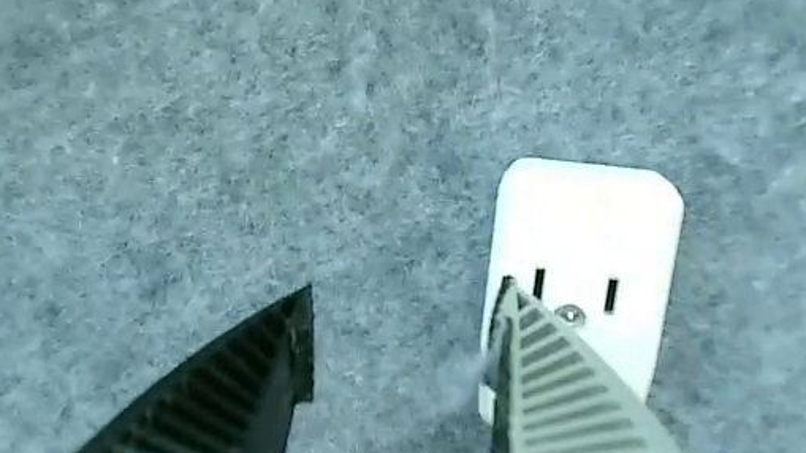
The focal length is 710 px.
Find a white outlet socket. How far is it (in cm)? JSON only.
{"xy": [589, 249], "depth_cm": 13.5}
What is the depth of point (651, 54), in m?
0.133
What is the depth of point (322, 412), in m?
0.155
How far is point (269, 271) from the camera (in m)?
0.149
